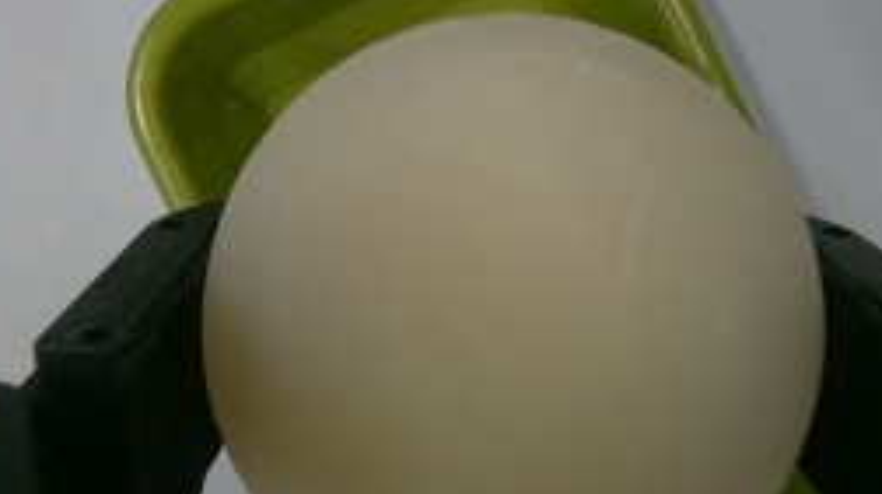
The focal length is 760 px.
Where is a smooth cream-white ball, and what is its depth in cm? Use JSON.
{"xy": [516, 306], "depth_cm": 6.9}
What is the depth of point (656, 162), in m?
0.070
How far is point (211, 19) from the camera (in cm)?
12.7
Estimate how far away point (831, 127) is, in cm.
15.1
